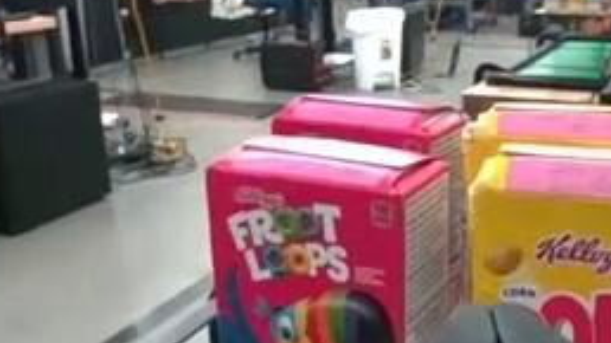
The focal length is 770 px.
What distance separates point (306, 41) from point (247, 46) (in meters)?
1.051

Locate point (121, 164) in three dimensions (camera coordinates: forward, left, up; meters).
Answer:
(4.480, 0.993, 0.033)

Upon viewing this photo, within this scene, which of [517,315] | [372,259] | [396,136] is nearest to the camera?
[517,315]

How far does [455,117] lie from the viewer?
0.310 m

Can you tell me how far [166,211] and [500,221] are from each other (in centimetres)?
360.8

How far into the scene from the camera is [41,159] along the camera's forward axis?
11.759 ft

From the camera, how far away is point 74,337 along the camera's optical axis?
8.652 feet

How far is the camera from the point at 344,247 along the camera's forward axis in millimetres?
245

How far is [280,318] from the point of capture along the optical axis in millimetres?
266

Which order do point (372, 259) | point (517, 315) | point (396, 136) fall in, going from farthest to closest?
point (396, 136) > point (372, 259) > point (517, 315)

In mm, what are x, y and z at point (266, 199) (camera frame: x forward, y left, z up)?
(256, 12, -10)

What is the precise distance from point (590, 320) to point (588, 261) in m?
0.019

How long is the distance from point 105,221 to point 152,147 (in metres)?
0.864

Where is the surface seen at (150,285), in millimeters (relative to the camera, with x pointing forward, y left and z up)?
(2989, 567, -430)

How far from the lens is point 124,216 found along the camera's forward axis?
3.716 m

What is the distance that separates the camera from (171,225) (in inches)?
141.13

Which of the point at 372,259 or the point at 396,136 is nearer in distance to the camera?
the point at 372,259

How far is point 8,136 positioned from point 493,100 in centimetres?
236.7

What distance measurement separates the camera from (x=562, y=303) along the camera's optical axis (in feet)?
0.736

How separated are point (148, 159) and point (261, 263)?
4317mm

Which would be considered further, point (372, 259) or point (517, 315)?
point (372, 259)

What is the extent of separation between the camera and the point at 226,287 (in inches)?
10.80
